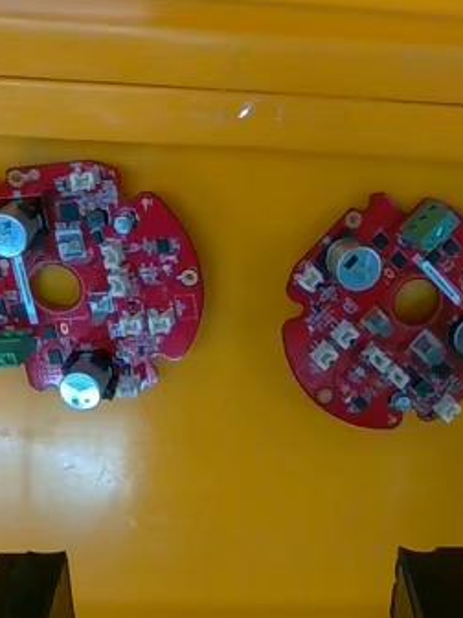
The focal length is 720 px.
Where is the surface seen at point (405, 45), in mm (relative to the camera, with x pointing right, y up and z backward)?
(45, 68, -180)

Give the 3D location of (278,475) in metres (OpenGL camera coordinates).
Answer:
(0.020, -0.070, -0.315)

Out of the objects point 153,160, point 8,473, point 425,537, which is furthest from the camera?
point 425,537

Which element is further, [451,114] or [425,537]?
[425,537]

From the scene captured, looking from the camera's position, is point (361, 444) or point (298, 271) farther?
point (361, 444)

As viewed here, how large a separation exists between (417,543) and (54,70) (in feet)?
0.863

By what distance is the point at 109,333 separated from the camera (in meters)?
0.270

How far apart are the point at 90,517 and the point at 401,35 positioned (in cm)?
23.3

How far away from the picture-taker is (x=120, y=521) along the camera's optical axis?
32.2cm

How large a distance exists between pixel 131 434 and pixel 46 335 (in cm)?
5.8

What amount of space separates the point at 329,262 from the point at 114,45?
0.114 meters

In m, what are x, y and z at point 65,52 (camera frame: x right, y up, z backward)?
(-0.042, 0.064, -0.176)

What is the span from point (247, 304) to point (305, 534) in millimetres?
117

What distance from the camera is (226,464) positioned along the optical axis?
311mm

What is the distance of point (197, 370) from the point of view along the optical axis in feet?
0.953

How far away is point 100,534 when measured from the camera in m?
0.324

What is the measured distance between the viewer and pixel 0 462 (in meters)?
0.306

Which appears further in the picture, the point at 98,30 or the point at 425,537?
the point at 425,537

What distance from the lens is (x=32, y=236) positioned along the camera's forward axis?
0.798ft

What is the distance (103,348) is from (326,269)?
0.087 m

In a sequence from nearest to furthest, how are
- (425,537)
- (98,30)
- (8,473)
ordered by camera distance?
(98,30) < (8,473) < (425,537)

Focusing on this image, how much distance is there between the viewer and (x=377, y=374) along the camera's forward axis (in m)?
0.281

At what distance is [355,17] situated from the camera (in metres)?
0.232
